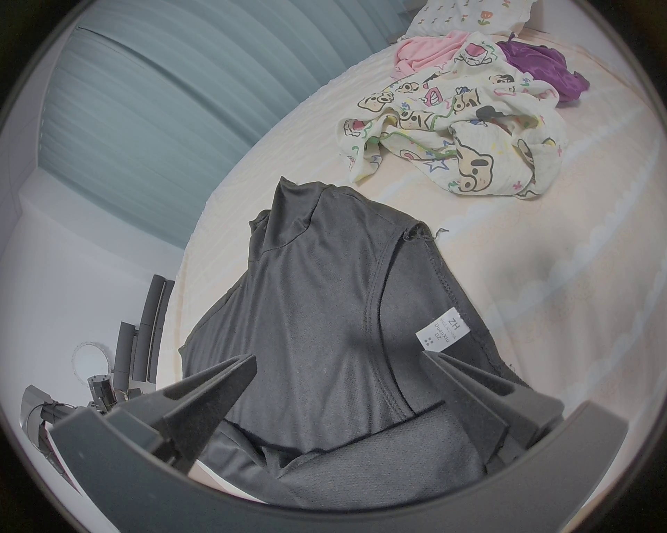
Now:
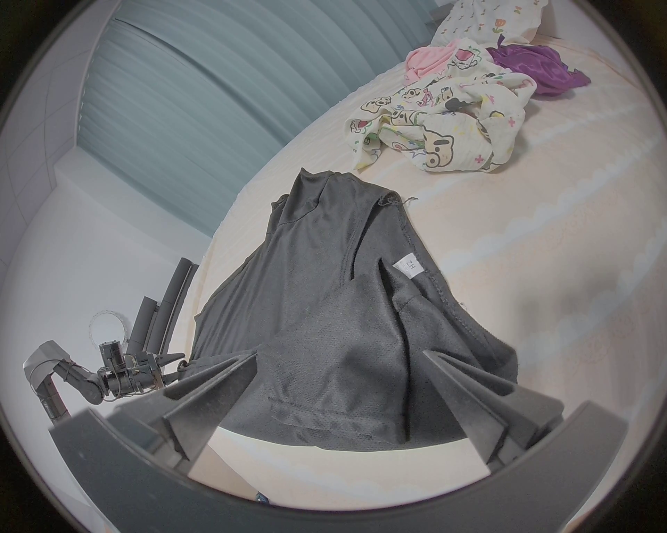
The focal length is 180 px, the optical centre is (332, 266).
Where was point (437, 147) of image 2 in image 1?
[474, 168]
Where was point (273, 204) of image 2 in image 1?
[252, 223]
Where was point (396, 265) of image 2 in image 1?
[436, 324]
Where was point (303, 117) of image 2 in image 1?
[271, 115]
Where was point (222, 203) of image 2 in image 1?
[191, 211]
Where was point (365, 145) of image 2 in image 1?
[365, 152]
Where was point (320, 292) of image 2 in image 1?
[338, 350]
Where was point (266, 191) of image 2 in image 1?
[238, 200]
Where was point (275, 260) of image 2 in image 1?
[266, 298]
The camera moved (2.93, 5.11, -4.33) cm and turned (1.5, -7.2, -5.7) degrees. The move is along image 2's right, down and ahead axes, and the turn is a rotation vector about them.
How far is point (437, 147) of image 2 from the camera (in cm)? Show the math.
Match in image 1: (474, 168)
Lens distortion: too large to triangulate
Depth ~ 13.5 cm
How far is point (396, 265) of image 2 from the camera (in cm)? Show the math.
Match in image 1: (436, 324)
Lens distortion: too large to triangulate
Depth ~ 14.2 cm
